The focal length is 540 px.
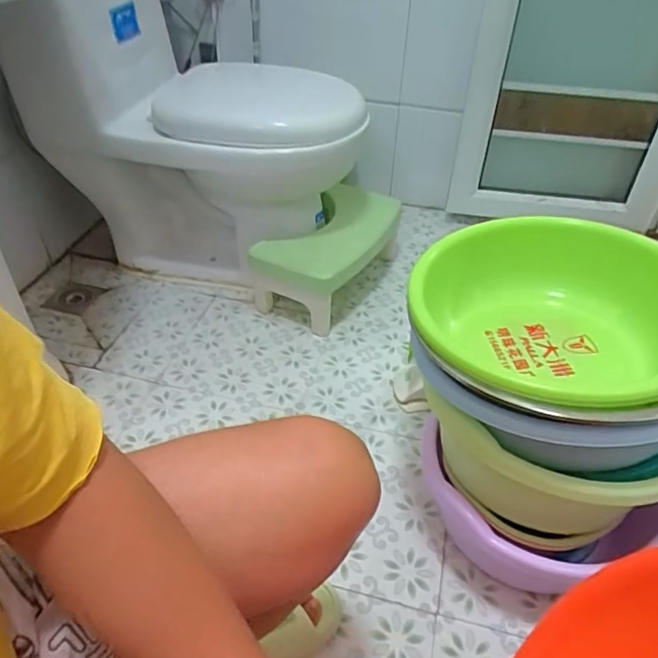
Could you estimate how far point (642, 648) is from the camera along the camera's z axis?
1.294 feet

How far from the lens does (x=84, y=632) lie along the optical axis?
0.371m

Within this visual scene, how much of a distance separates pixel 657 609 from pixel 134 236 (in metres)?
1.371

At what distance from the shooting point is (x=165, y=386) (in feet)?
3.746

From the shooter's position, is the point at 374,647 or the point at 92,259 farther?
the point at 92,259

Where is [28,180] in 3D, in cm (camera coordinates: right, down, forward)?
(-76.7, -38.0, 138.6)

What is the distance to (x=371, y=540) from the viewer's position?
33.65 inches

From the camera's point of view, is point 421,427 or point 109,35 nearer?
point 421,427

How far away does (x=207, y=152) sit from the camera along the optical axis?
1.097m

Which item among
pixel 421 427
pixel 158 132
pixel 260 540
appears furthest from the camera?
pixel 158 132

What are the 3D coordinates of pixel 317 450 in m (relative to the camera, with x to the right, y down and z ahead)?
(-0.009, 0.095, 0.422)

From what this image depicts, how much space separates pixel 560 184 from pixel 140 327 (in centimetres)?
111.7

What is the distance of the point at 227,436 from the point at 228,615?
137 millimetres

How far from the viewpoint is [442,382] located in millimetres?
607

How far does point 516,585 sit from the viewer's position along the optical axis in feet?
2.552

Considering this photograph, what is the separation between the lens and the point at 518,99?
133.6 cm

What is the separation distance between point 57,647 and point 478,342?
1.910ft

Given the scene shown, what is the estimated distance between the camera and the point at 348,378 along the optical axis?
1132 mm

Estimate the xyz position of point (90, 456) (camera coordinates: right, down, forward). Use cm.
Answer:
(-13.8, 7.4, 31.5)

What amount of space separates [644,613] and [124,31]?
136.6cm

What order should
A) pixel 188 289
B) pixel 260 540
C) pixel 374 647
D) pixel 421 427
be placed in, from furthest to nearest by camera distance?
pixel 188 289 > pixel 421 427 > pixel 374 647 > pixel 260 540

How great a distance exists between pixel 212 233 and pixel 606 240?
947 millimetres

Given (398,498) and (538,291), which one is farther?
(398,498)
